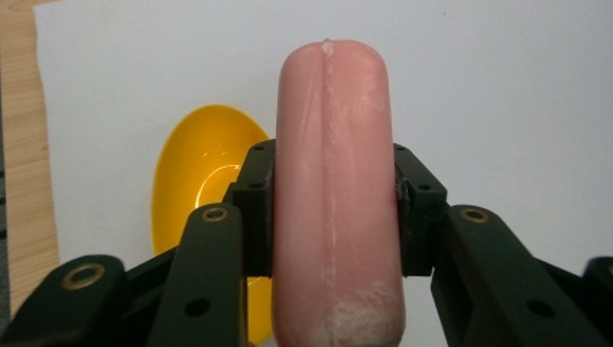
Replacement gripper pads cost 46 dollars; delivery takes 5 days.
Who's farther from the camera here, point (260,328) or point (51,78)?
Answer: That would be point (51,78).
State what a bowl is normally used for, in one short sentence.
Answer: A bowl is normally used for holding or serving food.
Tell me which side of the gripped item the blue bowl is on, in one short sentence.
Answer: The bowl is yellow, not blue, and it is on the left.
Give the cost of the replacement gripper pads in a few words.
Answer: 46 dollars
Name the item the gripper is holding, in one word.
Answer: Sausage
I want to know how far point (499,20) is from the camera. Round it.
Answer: 30 cm.
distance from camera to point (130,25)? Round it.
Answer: Around 27 cm.
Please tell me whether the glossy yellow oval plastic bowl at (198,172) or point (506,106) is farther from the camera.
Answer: Point (506,106), it's more distant.
